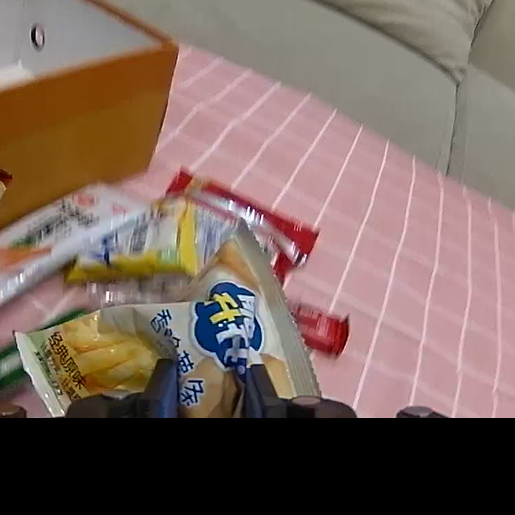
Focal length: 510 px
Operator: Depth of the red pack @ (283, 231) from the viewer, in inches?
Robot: 15.0
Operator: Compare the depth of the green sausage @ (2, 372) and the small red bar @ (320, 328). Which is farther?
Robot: small red bar
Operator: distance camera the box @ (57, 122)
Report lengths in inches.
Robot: 11.6
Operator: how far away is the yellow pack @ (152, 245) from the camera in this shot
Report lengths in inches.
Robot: 11.8
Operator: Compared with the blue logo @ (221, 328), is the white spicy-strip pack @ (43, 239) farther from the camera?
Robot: yep
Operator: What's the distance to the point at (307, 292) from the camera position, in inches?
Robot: 14.4
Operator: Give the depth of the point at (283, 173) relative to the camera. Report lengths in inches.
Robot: 18.4
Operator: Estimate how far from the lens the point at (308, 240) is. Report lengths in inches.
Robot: 15.3
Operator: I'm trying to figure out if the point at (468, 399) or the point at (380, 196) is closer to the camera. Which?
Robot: point at (468, 399)
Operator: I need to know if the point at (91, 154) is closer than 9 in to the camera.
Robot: nope
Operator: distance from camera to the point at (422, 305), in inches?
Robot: 15.5
